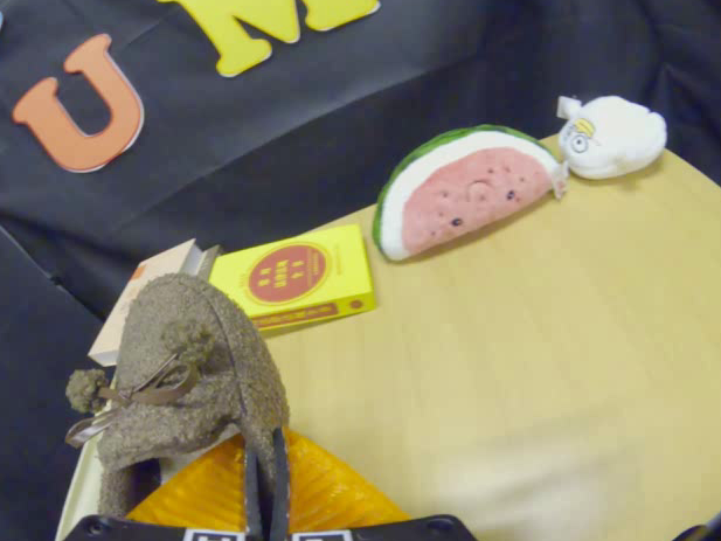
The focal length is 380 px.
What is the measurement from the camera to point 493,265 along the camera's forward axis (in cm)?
51.4

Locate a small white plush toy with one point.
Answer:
(612, 138)

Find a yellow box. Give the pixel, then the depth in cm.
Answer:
[300, 275], 55.8 cm

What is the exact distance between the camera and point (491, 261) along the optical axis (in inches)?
20.62

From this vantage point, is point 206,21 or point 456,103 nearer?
point 206,21

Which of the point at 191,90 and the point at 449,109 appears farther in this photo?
the point at 449,109

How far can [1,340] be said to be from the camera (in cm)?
63.0

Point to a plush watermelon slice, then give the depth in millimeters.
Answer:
(463, 192), 502 millimeters

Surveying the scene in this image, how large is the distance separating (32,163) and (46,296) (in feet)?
1.454

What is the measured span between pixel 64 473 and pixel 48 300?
621 millimetres

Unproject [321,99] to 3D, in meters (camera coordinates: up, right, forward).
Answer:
(0.393, -0.062, 0.684)

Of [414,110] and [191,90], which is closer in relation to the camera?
[191,90]

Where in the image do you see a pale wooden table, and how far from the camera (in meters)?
(575,362), 0.345 meters

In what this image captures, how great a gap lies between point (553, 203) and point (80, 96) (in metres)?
0.980

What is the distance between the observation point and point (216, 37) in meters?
0.560

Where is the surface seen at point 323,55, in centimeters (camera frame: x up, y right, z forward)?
(48.2, -4.9, 62.3)

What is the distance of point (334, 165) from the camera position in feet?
2.569

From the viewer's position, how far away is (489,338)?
1.379ft

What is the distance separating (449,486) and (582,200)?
522mm

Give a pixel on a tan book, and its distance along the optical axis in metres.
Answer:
(111, 330), 0.561 metres

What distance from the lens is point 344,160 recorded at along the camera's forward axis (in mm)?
778

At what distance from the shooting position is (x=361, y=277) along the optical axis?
525 millimetres
